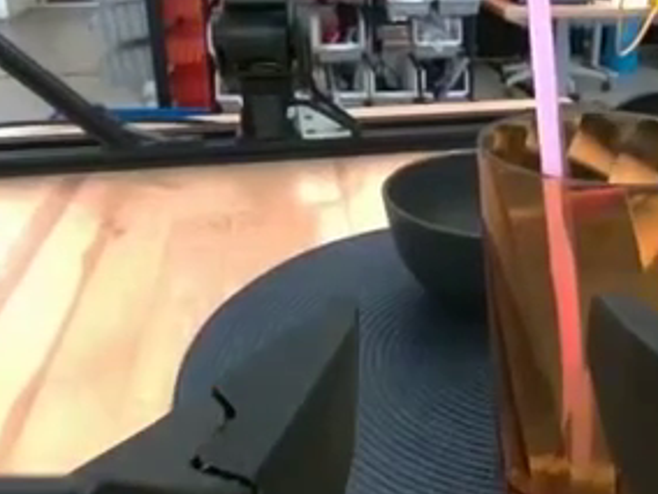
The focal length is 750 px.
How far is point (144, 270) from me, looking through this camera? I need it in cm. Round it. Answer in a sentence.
The camera is separated from point (144, 270) by 54 centimetres.
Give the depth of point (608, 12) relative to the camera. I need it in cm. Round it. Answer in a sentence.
The estimated depth of point (608, 12) from the camera is 219 centimetres.
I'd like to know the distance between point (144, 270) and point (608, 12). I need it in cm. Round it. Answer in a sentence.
Measured point to point, point (144, 270) and point (608, 12) are 206 centimetres apart.
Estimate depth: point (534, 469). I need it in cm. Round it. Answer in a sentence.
The range from the camera to point (534, 469) is 31 centimetres.
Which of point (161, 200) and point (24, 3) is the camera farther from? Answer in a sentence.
Of point (161, 200) and point (24, 3), the more distant from the viewpoint is point (24, 3).
